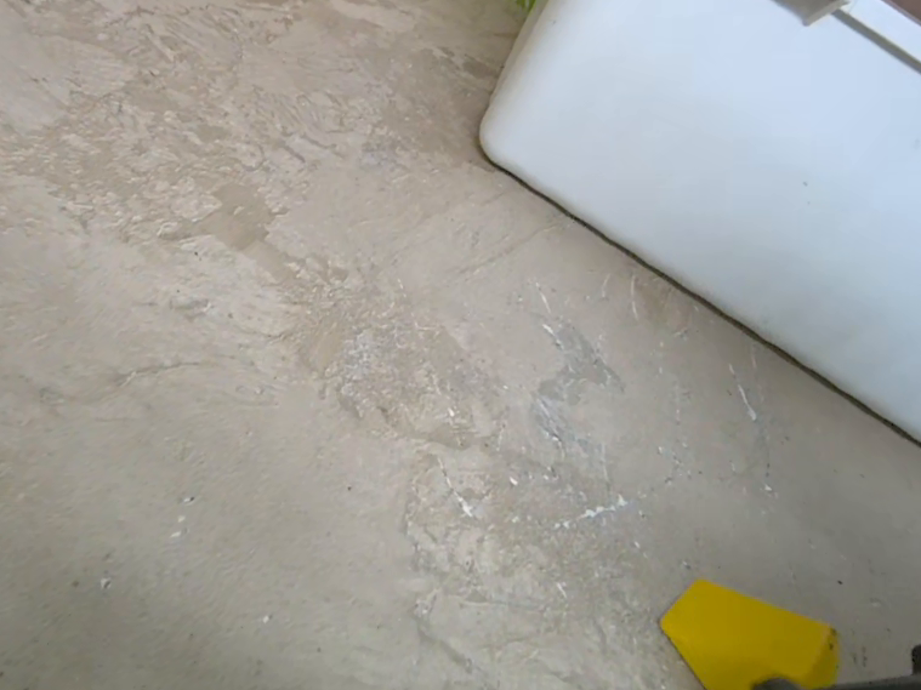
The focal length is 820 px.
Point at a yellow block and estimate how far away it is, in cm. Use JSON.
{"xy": [737, 637], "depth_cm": 24.2}
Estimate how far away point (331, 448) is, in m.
0.242
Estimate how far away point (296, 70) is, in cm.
35.3
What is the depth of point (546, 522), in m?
0.258
